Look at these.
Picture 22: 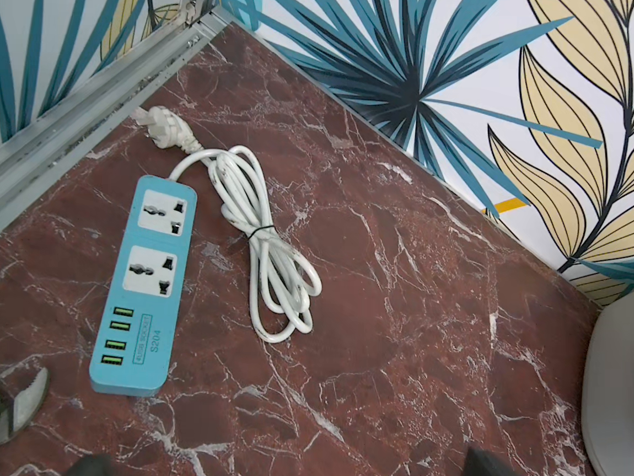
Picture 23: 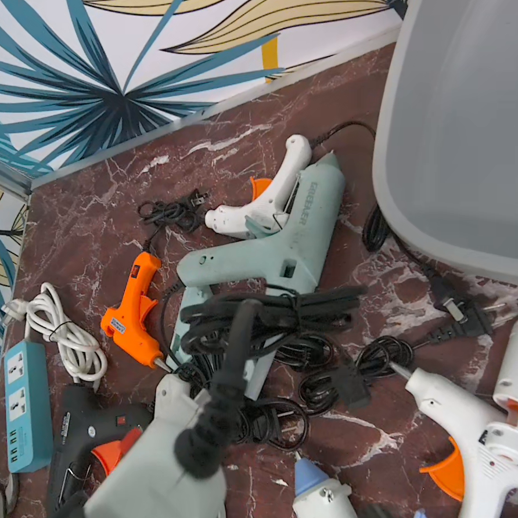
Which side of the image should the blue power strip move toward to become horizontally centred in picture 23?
Right.
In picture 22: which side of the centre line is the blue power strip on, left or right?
Left.
